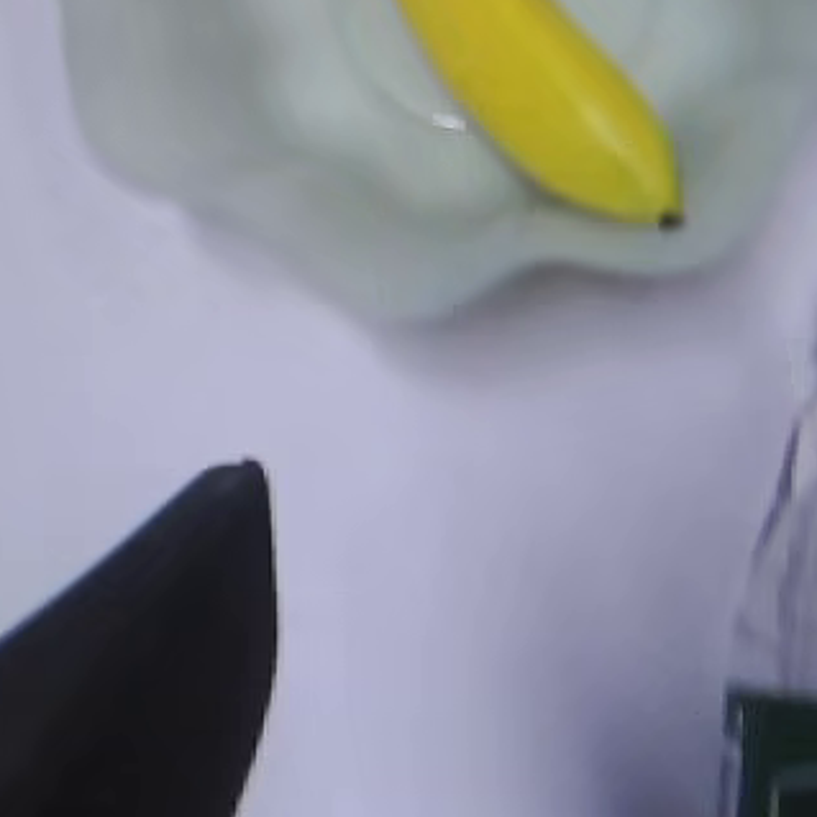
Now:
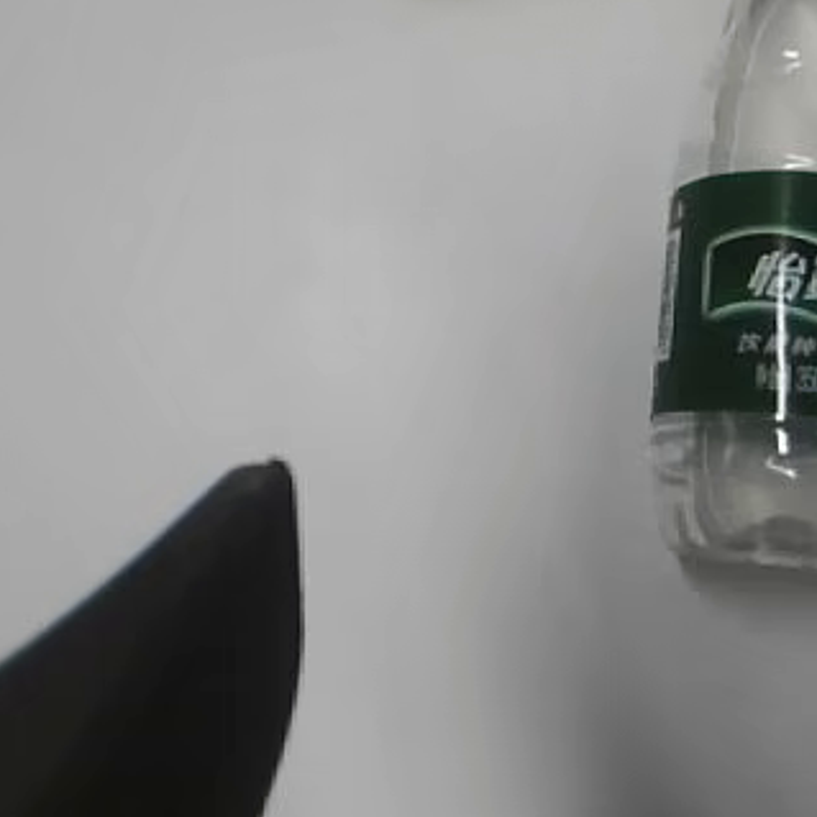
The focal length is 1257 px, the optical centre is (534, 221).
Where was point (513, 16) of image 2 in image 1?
[535, 423]
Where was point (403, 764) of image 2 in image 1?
out of view
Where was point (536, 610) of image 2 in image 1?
out of view
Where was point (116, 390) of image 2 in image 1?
out of view
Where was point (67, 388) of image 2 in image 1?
out of view
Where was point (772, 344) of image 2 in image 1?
out of view
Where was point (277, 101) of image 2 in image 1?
hidden
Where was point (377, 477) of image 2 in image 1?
out of view
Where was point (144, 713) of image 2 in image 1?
on the gripper
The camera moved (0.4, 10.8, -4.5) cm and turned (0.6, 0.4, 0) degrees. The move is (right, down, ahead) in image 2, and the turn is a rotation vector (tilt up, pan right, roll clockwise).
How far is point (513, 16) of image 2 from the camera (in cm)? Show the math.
Same point in image 1: (535, 423)
Lens distortion: small
Without the rotation = (535, 423) rotated by (-0.6, -0.4, 0) degrees = (526, 437)
Disparity in y = 437 - 16 = 421 px
Pixels from centre = 437 - 221 = 216 px
Depth = (focal length * move down - pixels from centre * move ahead) / disparity = (1257 * 10.8 - 216 * (-4.5)) / 421 = (13575.6 - (-972)) / 421 = 14547.6 / 421 = 34.6 cm
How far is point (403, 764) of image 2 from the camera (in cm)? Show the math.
Same point in image 1: out of view, so can't triangulate
Depth by eye ~ 28.0 cm
